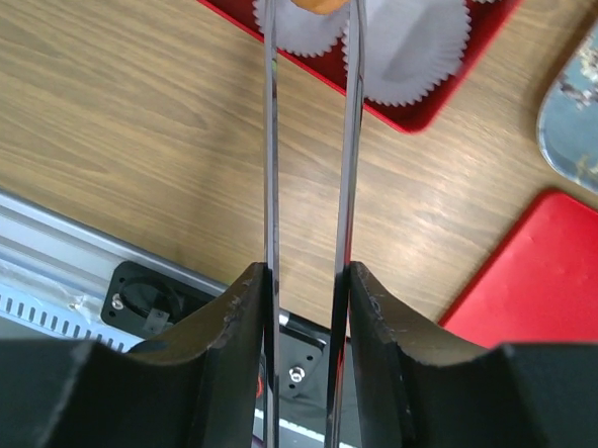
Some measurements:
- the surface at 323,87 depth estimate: 28.1 cm.
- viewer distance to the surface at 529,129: 28.0 cm.
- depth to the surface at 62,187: 32.9 cm.
